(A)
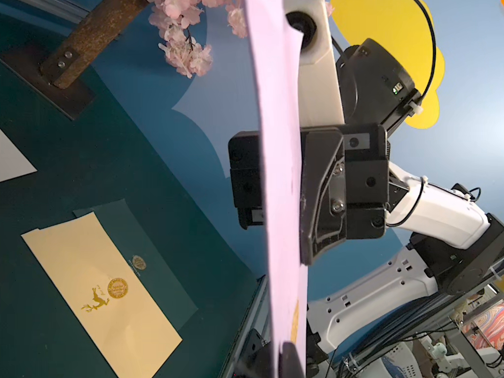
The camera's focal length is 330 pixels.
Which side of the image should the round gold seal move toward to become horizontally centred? right
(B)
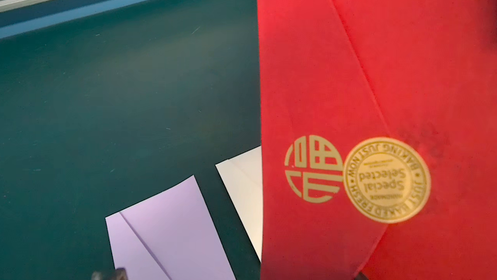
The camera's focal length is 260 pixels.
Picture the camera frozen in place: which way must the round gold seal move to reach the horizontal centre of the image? left
